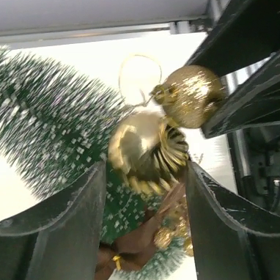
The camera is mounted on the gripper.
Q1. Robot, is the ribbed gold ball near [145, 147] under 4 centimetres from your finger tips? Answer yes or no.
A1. yes

